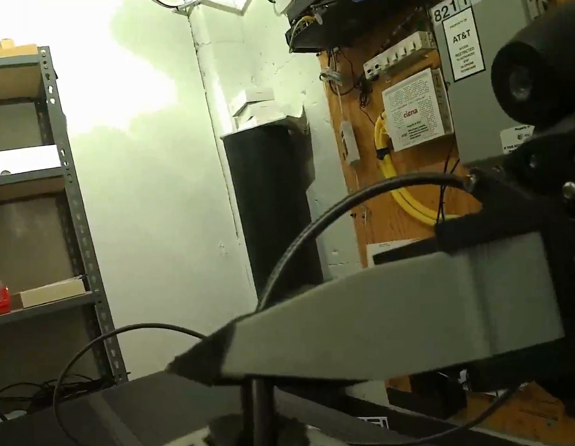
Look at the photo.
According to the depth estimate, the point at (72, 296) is 4 feet from the camera.
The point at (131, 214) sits 6 feet from the camera.
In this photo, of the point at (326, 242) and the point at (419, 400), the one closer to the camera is the point at (419, 400).
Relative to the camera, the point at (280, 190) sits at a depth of 6 feet.
